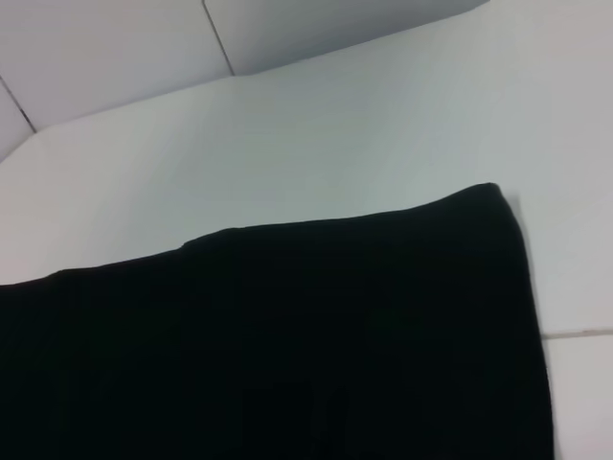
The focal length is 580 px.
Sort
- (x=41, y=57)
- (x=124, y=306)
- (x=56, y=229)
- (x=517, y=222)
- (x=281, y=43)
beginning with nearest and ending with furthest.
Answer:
(x=517, y=222), (x=124, y=306), (x=56, y=229), (x=281, y=43), (x=41, y=57)

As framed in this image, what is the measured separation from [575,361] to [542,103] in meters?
0.273

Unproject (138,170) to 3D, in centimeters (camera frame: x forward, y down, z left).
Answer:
(74.1, -7.8, 22.2)

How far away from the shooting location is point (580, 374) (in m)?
0.285

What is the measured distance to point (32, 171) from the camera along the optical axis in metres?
0.895

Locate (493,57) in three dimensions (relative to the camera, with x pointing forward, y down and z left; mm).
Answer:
(602, -178, -186)

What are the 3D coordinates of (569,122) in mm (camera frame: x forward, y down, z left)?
(457, -85, -200)

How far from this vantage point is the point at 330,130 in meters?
0.614

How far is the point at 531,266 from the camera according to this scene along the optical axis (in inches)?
13.91

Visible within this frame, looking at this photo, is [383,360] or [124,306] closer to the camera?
[383,360]

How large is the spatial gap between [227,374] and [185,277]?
0.135m

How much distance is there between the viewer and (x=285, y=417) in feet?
1.072

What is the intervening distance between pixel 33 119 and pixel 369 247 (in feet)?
2.794

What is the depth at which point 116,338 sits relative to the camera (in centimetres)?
44.9

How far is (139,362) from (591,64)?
1.479ft

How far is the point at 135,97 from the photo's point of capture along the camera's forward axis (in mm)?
981

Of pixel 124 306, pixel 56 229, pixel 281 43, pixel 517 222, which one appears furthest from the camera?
pixel 281 43

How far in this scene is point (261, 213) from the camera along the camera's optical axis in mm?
530

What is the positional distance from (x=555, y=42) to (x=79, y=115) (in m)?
0.790

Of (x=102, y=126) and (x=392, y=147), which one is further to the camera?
(x=102, y=126)

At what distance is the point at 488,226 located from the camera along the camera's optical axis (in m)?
0.390

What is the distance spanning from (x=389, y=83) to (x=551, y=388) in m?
0.443
